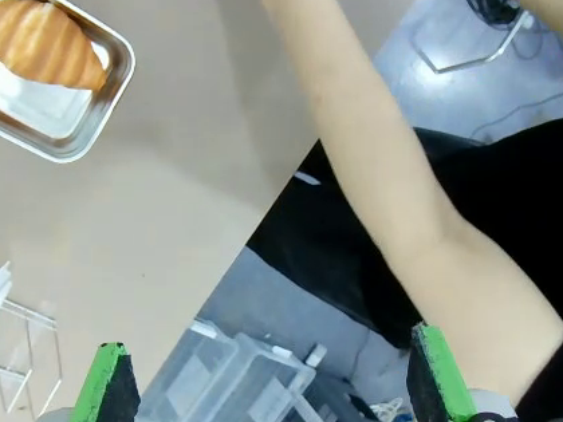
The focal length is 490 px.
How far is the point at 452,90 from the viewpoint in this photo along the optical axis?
76.07 inches

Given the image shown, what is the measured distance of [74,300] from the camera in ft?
1.68

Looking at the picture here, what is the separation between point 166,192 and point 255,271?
1297 millimetres

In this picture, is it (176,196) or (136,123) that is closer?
(136,123)

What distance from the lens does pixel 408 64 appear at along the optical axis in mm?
1770

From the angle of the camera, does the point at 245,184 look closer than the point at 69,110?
No

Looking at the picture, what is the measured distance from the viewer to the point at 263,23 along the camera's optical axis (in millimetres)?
516

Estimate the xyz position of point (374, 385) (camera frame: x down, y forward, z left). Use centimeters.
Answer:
(92.3, 245.9, -50.3)

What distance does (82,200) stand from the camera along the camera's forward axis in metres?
0.48

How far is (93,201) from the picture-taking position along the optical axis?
48.7 cm

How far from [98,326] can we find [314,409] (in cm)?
172.8

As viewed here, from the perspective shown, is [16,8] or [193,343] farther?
[193,343]

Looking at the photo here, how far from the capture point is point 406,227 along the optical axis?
377 mm

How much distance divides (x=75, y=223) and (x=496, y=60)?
6.832 ft

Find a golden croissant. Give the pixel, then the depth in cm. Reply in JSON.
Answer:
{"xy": [36, 43], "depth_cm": 36.2}

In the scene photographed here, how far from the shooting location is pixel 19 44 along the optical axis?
356 millimetres

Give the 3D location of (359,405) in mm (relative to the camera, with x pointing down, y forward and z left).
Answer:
(879, 2082, -363)

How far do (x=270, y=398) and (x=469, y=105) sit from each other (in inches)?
60.76
